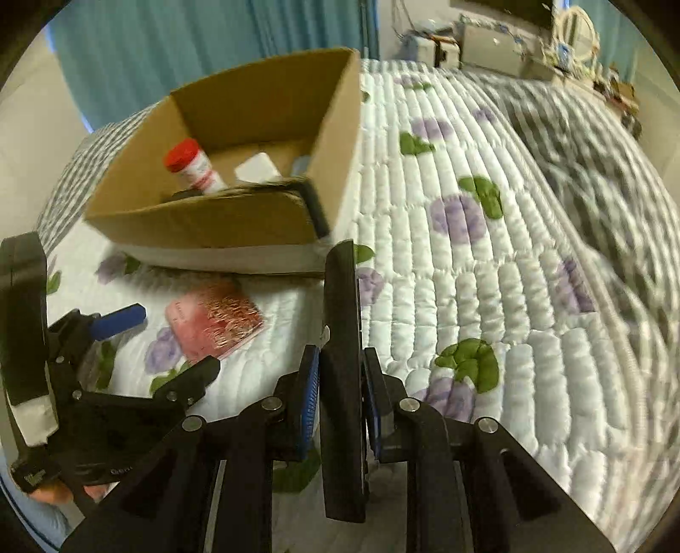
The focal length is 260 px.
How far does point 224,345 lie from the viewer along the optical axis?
172 millimetres

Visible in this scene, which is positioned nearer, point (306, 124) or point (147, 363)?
point (147, 363)

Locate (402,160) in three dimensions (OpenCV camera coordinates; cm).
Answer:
(5.9, -11.8, 22.2)

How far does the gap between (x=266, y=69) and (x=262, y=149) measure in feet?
0.33

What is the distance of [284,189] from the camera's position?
0.11 metres

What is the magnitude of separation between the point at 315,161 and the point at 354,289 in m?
0.07

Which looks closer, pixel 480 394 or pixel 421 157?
pixel 480 394

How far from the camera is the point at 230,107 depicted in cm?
22.8

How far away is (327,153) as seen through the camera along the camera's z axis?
0.398 feet

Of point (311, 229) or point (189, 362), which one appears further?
point (189, 362)

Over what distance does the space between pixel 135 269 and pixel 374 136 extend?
0.30 m

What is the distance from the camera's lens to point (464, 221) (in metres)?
0.17

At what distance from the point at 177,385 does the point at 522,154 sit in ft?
1.02

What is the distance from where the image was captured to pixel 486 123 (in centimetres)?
20.3

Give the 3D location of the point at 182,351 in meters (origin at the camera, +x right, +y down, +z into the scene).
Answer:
(-0.122, 0.051, 0.172)

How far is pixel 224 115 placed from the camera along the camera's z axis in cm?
23.9

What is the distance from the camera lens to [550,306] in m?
0.11

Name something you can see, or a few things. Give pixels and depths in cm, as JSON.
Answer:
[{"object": "bed", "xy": [489, 298], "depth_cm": 13.7}, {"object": "remote", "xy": [340, 340], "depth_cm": 11.4}]
